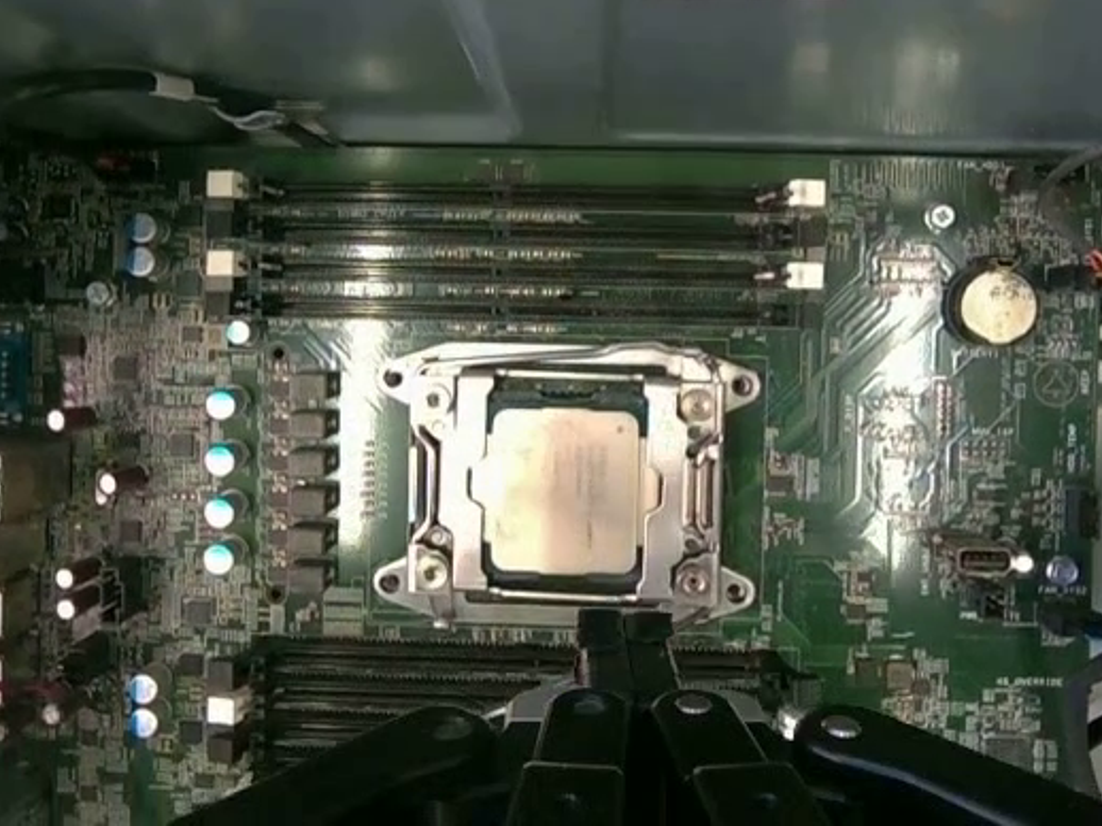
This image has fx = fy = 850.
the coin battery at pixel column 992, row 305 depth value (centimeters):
22
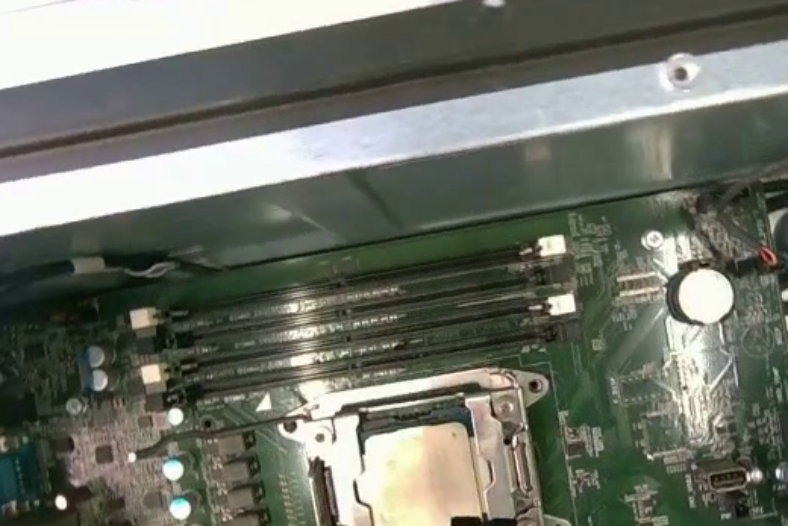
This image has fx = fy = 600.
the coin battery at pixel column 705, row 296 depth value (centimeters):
22
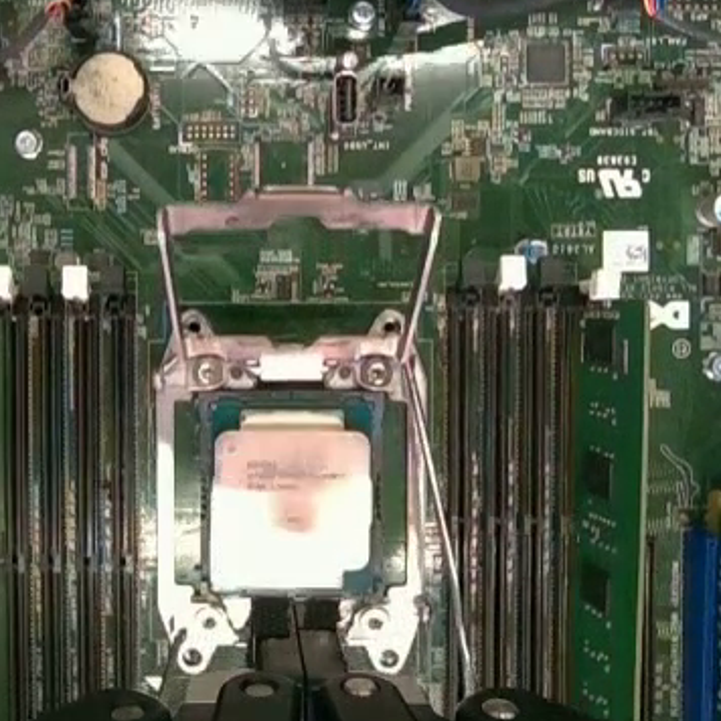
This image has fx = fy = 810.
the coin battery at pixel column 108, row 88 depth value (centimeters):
22
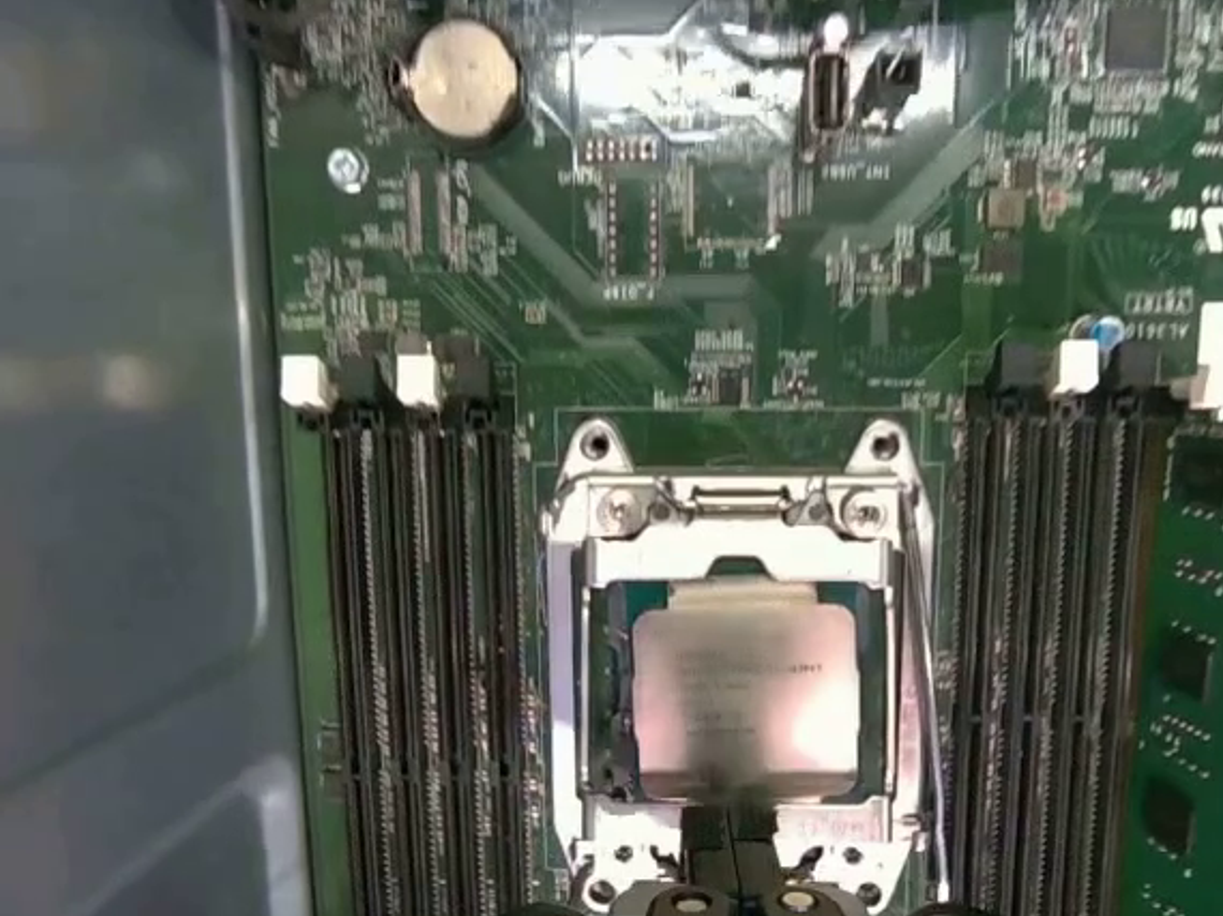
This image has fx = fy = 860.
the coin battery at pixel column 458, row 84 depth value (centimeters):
15
